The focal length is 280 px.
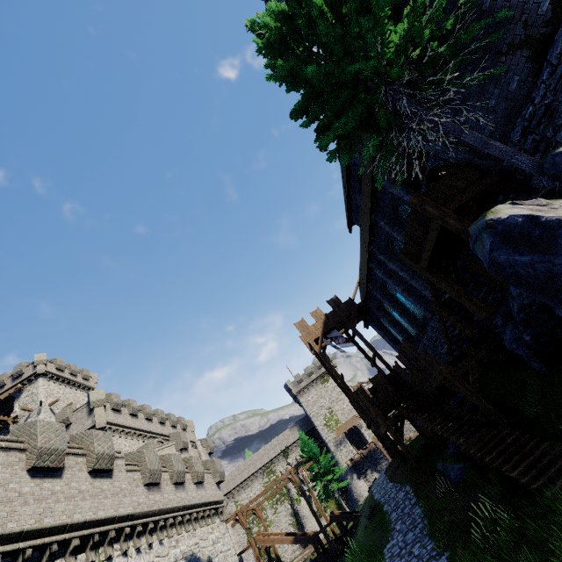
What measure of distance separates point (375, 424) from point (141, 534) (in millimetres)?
14942

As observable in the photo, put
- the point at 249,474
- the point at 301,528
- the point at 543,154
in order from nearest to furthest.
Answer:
the point at 543,154 → the point at 301,528 → the point at 249,474

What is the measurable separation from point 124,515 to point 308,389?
4620 centimetres

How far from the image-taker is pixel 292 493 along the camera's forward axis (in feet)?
162

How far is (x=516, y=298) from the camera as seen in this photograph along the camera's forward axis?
34.2 feet

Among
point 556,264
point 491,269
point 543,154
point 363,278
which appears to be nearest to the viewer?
point 556,264

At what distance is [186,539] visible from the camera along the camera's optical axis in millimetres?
17062

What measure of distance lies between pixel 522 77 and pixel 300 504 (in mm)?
59526

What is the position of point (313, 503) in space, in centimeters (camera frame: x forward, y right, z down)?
(4844, 568, 3837)

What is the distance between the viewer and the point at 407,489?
50.9ft

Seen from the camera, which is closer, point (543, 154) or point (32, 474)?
point (543, 154)

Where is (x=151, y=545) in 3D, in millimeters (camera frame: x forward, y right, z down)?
(14383, -6630, 13551)

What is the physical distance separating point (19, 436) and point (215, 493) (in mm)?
16672

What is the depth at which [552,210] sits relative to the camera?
5184 millimetres

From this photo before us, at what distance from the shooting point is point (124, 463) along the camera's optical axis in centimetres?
1529

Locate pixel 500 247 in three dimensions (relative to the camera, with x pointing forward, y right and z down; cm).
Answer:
(580, 452, -70)

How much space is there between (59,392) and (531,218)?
53751mm

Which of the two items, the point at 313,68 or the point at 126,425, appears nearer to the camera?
the point at 313,68

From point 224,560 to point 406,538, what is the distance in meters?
14.2

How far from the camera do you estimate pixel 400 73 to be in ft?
25.8

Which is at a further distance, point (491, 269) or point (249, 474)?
point (249, 474)

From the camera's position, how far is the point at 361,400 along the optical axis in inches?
777

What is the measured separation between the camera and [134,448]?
1191 inches
